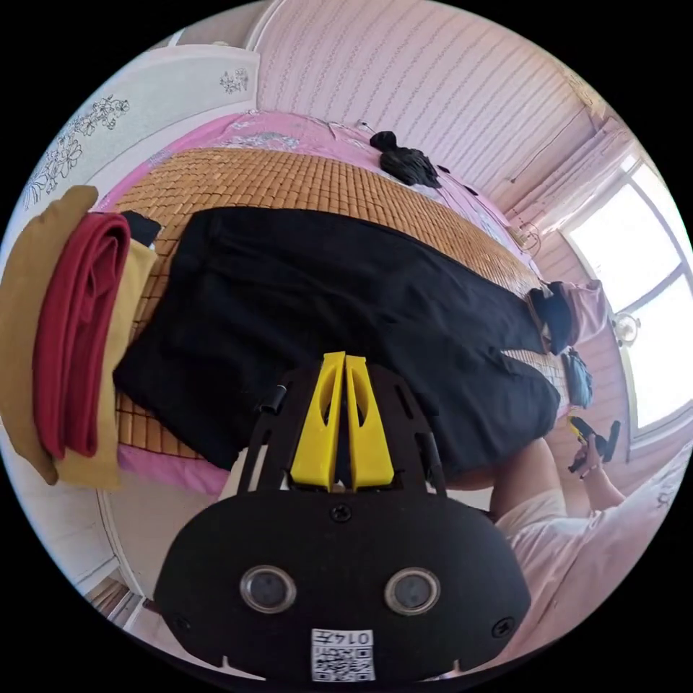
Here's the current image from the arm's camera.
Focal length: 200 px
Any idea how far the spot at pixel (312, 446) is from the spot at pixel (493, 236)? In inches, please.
48.0
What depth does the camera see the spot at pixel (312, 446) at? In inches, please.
2.7
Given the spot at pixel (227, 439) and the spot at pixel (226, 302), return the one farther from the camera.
spot at pixel (226, 302)
